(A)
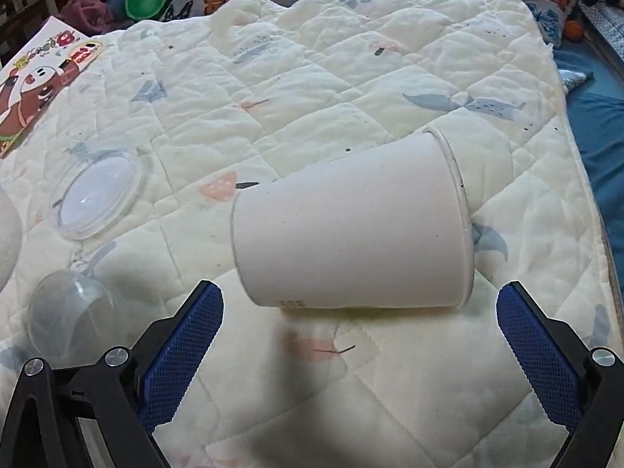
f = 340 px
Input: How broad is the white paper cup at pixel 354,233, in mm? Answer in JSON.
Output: {"estimate_mm": 58}
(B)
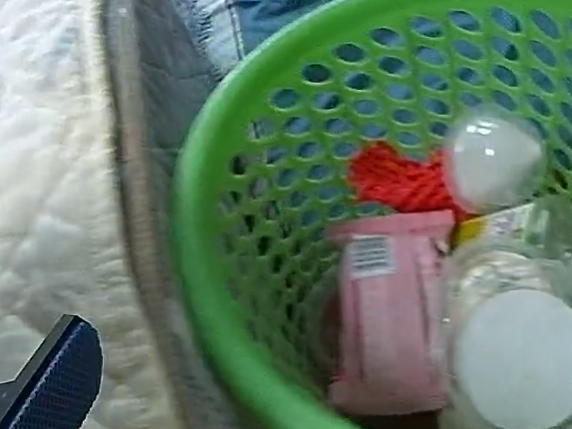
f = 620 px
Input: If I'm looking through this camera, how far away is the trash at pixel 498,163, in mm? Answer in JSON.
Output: {"estimate_mm": 359}
